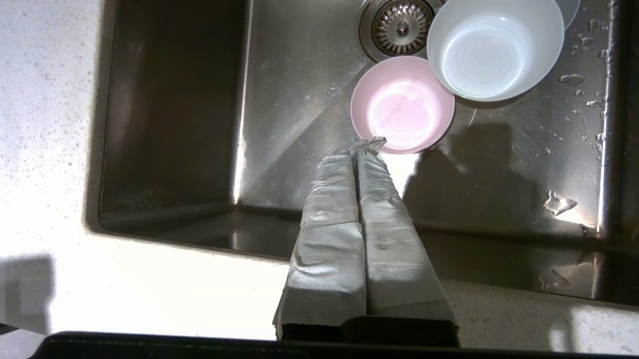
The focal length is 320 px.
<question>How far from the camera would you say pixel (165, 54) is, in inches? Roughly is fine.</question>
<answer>14 inches</answer>
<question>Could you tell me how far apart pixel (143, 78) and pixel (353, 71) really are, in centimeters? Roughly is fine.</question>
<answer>25 centimeters</answer>
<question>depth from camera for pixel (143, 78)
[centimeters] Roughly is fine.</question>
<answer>33 centimeters</answer>
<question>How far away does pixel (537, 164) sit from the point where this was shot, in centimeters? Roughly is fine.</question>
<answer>36 centimeters</answer>
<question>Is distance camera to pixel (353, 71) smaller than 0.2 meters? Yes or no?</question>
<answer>No</answer>
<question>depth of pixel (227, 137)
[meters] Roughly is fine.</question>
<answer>0.46 meters</answer>
